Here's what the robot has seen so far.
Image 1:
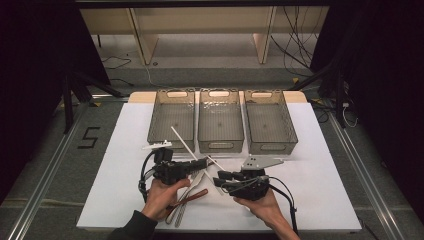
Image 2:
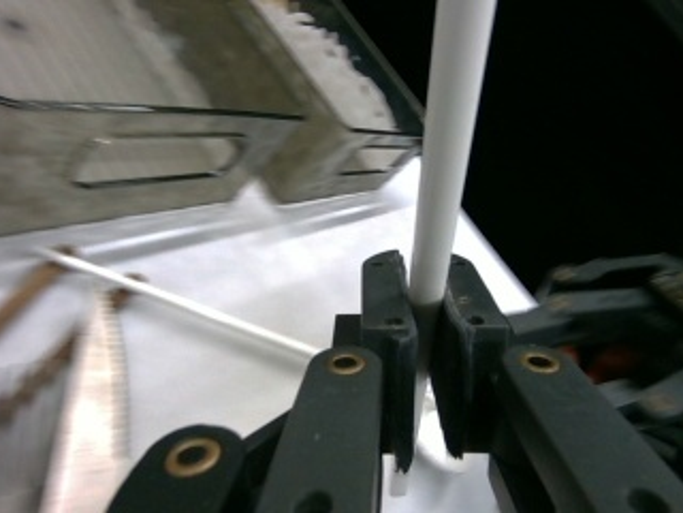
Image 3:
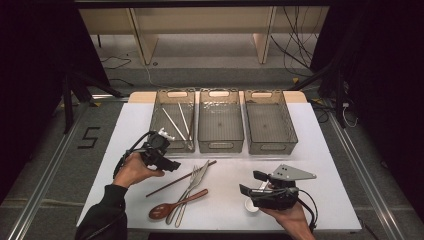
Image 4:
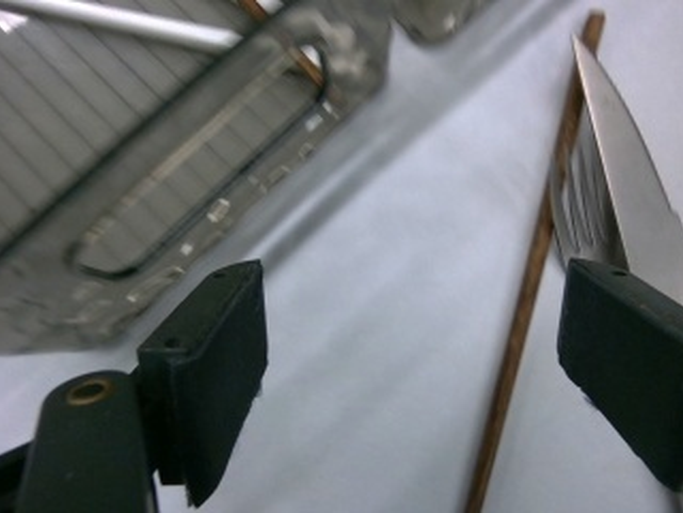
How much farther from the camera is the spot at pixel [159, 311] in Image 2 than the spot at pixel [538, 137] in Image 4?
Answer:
52 millimetres
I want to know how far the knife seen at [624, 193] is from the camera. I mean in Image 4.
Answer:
151 millimetres
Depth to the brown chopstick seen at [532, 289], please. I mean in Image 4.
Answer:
161 millimetres
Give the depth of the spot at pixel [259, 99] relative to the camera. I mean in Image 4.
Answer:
179 millimetres
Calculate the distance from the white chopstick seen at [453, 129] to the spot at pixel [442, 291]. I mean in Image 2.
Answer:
32 millimetres
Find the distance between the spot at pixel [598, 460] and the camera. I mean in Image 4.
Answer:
150 millimetres
